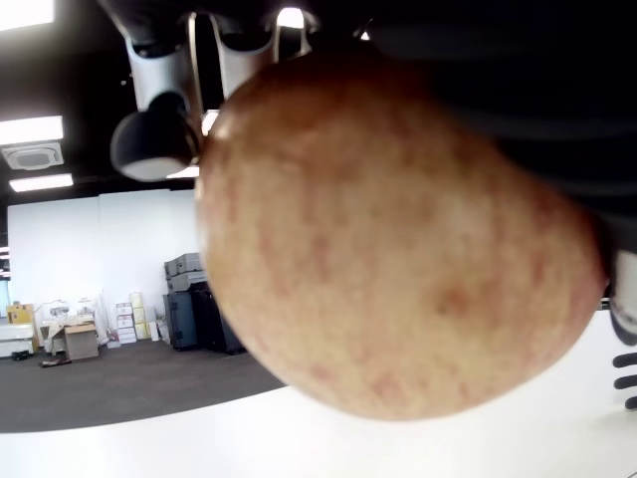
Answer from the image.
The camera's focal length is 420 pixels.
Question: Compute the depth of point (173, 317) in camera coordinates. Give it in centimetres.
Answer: Looks like 496.9 centimetres.

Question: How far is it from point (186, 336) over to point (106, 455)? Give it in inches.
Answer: My estimate is 193.5 inches.

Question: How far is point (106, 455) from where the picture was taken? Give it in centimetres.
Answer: It's 39.0 centimetres away.

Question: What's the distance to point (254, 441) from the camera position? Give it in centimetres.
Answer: Estimated at 43.4 centimetres.

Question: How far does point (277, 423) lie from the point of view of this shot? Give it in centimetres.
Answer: Looks like 48.7 centimetres.

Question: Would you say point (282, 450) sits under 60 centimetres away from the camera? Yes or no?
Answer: Yes.

